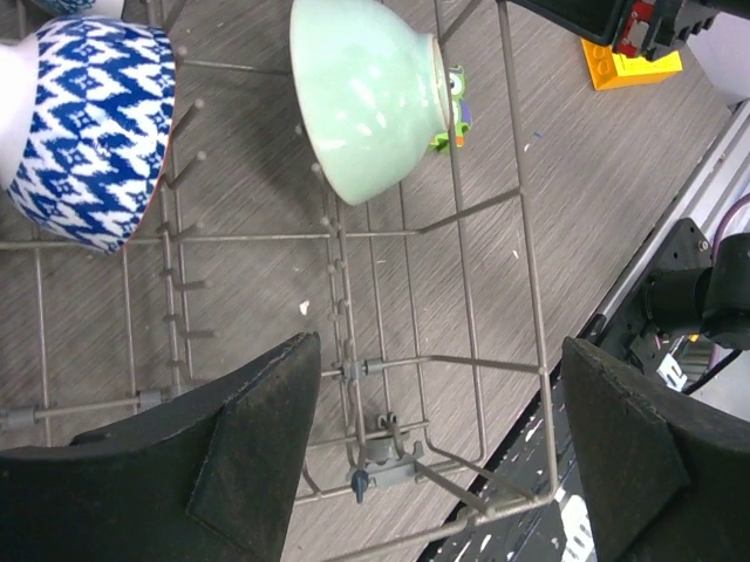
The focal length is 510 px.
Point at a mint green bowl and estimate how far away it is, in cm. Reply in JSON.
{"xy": [366, 63], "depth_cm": 24.7}
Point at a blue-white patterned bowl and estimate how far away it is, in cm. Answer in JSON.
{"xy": [73, 90], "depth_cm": 20.1}
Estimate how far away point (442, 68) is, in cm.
26.8
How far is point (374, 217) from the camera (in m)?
0.386
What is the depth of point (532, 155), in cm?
45.8
